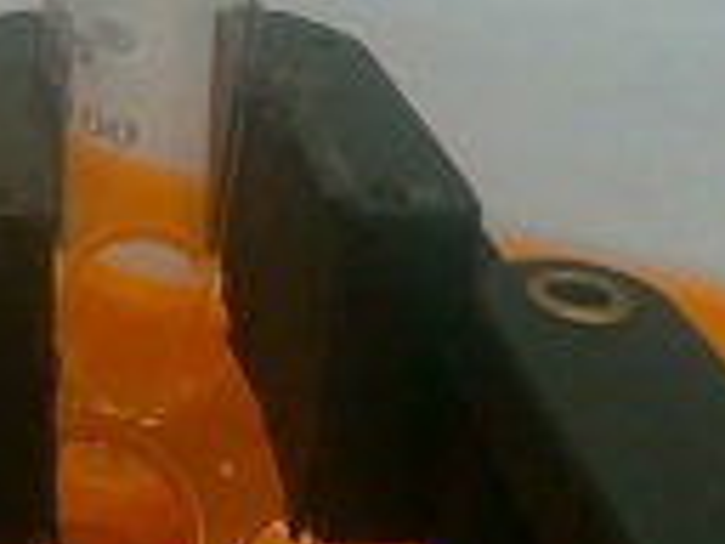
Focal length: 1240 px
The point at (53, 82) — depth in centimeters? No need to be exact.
9 cm
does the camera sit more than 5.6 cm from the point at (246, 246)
yes
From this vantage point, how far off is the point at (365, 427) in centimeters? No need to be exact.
8 cm
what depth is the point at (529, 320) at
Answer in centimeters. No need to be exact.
8 cm
